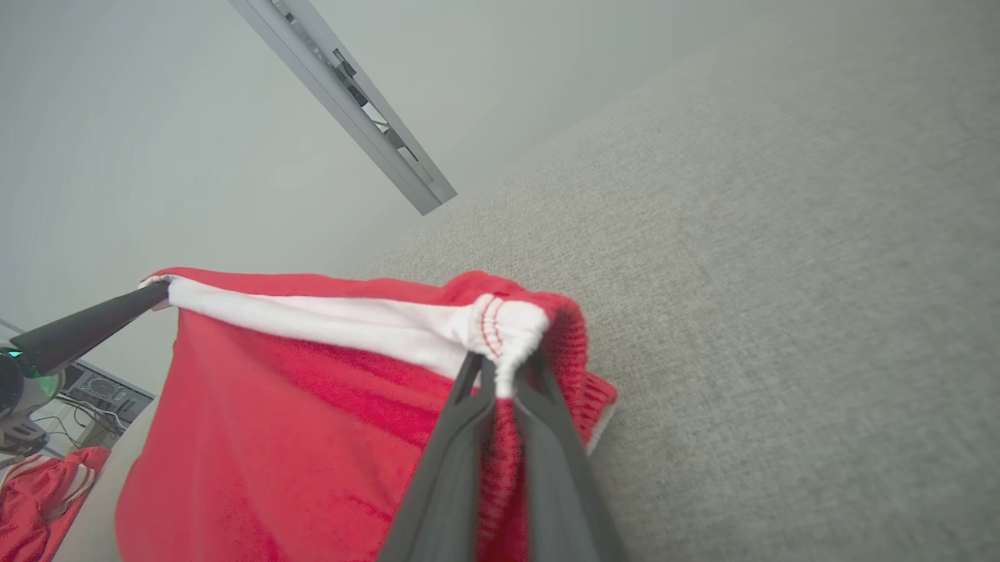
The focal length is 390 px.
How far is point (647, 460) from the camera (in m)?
0.100
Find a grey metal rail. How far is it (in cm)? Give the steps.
Pixel: (351, 101)
Edges: (327, 110), (366, 75)
Size in the image = sqrt((366 - 327)**2 + (110 - 75)**2) = 52 px
Actual size ~ 7.6 cm
Depth = focal length * actual size / size in the image = 390 * 7.6 / 52 = 57.0 cm
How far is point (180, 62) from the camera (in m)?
0.496
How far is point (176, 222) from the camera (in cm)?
65.6
